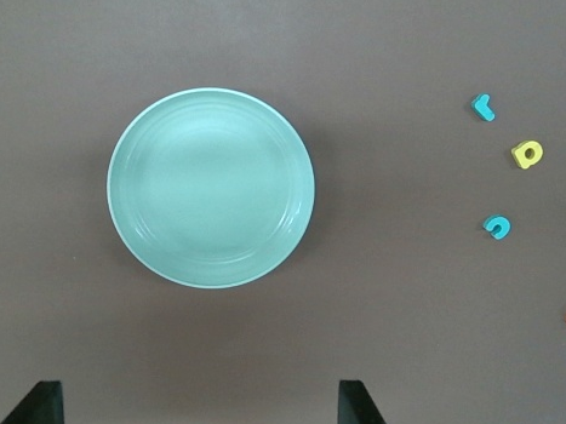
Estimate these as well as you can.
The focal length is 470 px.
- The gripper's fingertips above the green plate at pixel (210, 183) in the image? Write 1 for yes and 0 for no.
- 0
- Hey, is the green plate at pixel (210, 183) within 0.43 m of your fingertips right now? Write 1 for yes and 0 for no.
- 1
